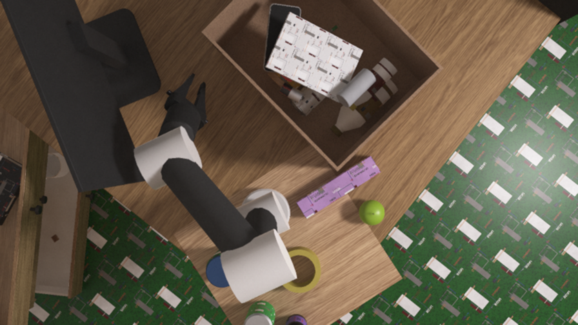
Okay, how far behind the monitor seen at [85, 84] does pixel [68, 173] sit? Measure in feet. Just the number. 3.5
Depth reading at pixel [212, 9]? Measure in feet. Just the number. 4.7
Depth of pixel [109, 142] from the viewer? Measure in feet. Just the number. 3.8
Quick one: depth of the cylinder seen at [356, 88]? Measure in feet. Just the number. 4.2
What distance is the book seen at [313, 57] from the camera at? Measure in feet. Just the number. 4.2
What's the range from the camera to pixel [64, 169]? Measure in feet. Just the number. 7.1
